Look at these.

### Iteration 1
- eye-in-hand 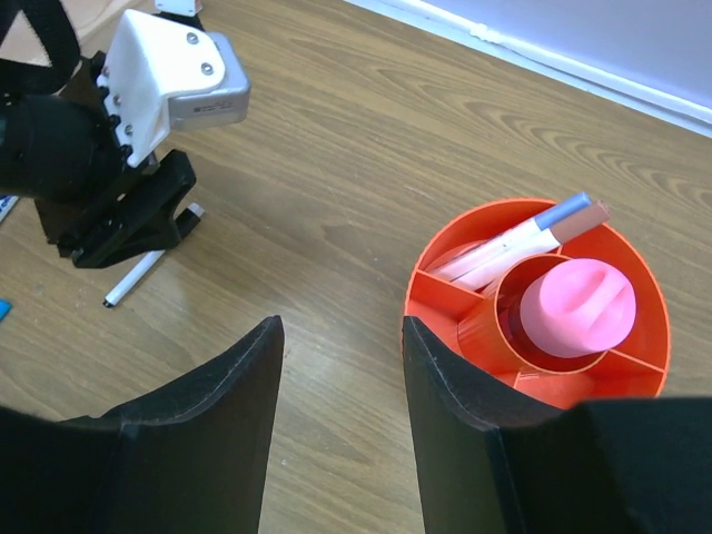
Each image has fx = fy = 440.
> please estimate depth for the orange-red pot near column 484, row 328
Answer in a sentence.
The estimated depth of the orange-red pot near column 484, row 328 from the camera is 24.4 cm.
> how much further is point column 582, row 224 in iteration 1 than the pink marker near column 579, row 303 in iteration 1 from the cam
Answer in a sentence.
Measured from the camera, point column 582, row 224 in iteration 1 sits behind the pink marker near column 579, row 303 in iteration 1 by 5.7 cm.

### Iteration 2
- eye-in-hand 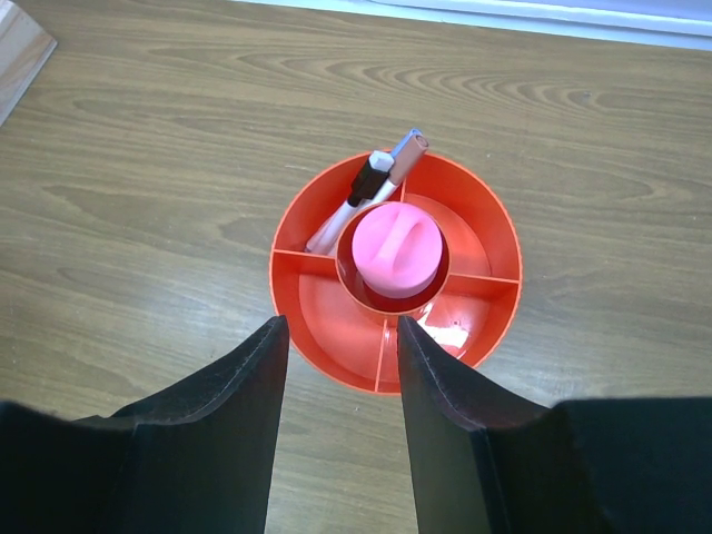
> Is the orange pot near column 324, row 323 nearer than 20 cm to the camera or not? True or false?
false
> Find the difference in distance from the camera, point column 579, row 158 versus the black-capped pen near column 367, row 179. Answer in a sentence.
Relative to the black-capped pen near column 367, row 179, point column 579, row 158 is further back by 9.4 cm.

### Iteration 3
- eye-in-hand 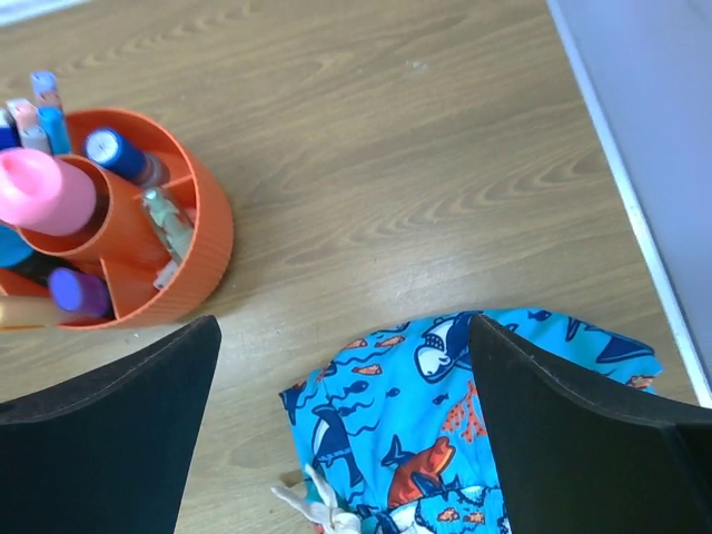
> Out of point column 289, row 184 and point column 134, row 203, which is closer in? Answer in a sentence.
Point column 289, row 184 and point column 134, row 203 differ in depth, and the closer of them is point column 134, row 203.
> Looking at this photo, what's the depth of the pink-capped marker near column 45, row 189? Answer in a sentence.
The estimated depth of the pink-capped marker near column 45, row 189 from the camera is 22.5 cm.
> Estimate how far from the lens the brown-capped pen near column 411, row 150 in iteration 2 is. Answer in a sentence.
The distance between the lens and the brown-capped pen near column 411, row 150 in iteration 2 is 24.5 cm.
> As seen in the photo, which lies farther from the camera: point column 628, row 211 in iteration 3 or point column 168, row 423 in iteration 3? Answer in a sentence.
Comparing how far point column 628, row 211 in iteration 3 and point column 168, row 423 in iteration 3 are from the camera, the farther is point column 628, row 211 in iteration 3.
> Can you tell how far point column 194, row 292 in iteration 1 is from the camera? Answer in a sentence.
The camera sees point column 194, row 292 in iteration 1 at a depth of 36.2 cm.
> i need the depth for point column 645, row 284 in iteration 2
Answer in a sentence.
The range from the camera to point column 645, row 284 in iteration 2 is 32.7 cm.
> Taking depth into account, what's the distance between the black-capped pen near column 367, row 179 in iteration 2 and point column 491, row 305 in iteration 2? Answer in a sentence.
The estimated distance from point column 491, row 305 in iteration 2 to the black-capped pen near column 367, row 179 in iteration 2 is 13.0 cm.
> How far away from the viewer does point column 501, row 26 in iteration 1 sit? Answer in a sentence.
Point column 501, row 26 in iteration 1 has a depth from the camera of 43.3 cm.
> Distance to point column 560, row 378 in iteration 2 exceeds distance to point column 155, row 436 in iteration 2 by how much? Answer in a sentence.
Along the depth axis, point column 560, row 378 in iteration 2 lies beyond point column 155, row 436 in iteration 2 by 26.6 cm.
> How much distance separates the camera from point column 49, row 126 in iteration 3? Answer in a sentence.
Seen from the camera, point column 49, row 126 in iteration 3 lies at a depth of 25.9 cm.
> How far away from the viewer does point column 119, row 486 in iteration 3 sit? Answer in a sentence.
The picture puts point column 119, row 486 in iteration 3 at a depth of 8.8 cm.
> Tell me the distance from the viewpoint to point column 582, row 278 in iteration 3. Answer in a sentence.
The estimated depth of point column 582, row 278 in iteration 3 from the camera is 35.3 cm.
